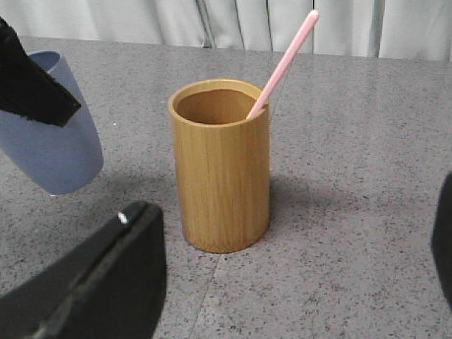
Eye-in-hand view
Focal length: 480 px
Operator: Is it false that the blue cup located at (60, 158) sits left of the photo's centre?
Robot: no
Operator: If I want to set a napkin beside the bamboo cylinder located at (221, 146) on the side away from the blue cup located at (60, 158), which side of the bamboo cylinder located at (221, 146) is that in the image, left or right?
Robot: right
